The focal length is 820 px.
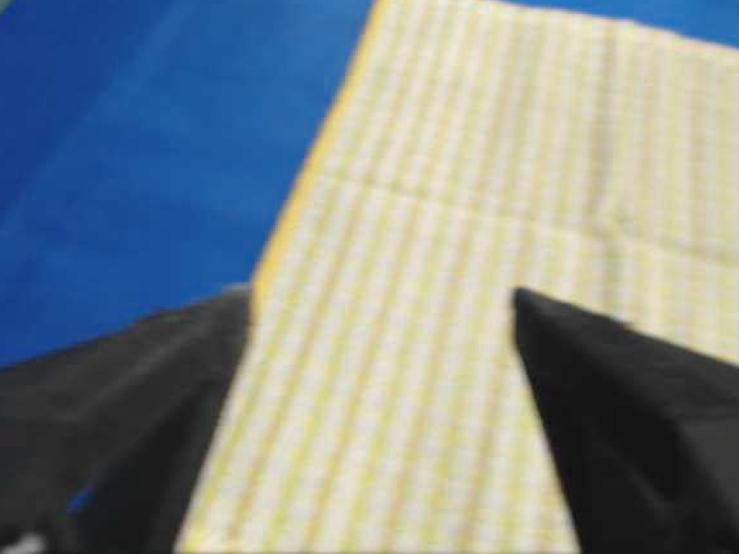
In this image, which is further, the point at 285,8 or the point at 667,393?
the point at 285,8

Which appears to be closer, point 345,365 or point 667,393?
point 667,393

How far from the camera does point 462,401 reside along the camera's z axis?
0.31 metres

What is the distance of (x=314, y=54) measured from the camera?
16.96 inches

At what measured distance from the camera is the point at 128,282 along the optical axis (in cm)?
33.9

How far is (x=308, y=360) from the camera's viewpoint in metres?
0.32

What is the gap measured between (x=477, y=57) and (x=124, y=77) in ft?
0.60

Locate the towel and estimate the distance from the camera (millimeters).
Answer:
(515, 166), 389 millimeters

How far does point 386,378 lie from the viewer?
0.32 m

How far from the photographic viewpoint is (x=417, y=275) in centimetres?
34.7

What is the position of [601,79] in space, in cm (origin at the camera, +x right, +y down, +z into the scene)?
(12.3, -10.4, 43.2)

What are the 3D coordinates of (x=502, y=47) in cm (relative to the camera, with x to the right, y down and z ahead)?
(7.2, -12.4, 44.3)

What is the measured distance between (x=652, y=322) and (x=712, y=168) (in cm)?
10.4

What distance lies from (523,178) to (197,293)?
16.0cm

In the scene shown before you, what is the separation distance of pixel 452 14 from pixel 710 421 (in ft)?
1.34

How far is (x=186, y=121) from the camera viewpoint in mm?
396

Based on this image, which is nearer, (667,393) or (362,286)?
(667,393)

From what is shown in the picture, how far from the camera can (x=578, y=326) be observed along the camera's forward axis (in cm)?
12.3
